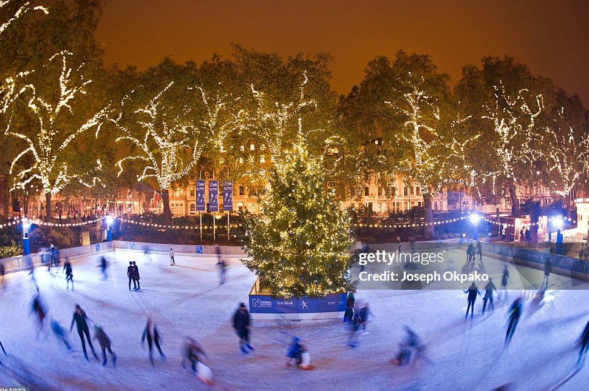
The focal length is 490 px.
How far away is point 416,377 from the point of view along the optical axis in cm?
1156

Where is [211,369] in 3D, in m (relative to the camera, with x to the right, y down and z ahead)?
(-2.07, 4.35, 12.27)

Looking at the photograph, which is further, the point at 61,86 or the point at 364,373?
the point at 61,86

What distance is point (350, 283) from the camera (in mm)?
18669

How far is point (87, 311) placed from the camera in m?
18.2

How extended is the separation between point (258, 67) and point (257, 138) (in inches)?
246

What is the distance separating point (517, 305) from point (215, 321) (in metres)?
9.62

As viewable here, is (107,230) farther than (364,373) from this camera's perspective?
Yes

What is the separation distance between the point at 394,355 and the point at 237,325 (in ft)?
14.4

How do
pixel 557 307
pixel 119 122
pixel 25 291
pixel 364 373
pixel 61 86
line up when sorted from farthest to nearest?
pixel 119 122 > pixel 61 86 > pixel 25 291 > pixel 557 307 > pixel 364 373

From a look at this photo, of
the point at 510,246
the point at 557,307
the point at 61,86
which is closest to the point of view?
the point at 557,307

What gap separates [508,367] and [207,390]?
23.6 feet

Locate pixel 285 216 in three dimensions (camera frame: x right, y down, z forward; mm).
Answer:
(-318, 764, 17714)

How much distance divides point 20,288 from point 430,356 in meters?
18.7

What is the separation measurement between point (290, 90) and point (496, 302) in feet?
95.4

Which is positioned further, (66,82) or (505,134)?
(505,134)

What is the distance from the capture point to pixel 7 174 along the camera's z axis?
41115mm

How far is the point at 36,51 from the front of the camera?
36702 mm

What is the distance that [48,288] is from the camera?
22.5 m

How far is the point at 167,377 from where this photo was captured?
11.7m

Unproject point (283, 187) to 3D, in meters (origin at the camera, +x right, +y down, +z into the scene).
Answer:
(-0.42, -0.32, 18.25)

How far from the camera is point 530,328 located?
14.9 meters

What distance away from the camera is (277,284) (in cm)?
1734
